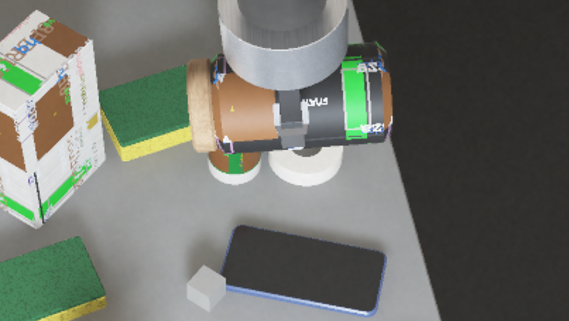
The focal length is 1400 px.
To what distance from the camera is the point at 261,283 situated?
4.100ft

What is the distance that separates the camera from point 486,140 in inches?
96.56

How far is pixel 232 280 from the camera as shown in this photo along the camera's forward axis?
4.102 feet

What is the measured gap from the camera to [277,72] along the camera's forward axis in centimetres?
83.0

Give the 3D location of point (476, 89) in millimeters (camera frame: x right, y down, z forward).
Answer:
(348, -128, 2524)

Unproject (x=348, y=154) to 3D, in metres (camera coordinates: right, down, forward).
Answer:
(0.061, -0.005, 1.352)

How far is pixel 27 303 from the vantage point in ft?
3.970

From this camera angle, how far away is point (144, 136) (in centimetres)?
132.0

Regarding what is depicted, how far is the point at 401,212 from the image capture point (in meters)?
1.312

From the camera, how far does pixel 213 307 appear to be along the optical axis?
1242mm

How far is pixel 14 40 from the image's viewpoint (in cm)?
120.1
